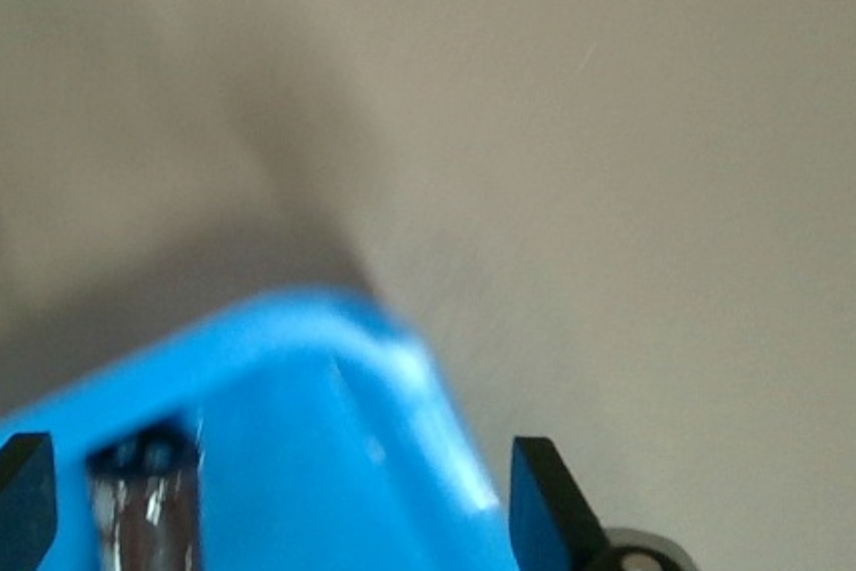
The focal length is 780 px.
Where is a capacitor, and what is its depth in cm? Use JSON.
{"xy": [152, 548], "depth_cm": 19.0}
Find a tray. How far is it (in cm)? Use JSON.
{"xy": [328, 500], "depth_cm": 22.3}
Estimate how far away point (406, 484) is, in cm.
21.8
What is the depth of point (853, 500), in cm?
25.7
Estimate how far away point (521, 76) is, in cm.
20.8
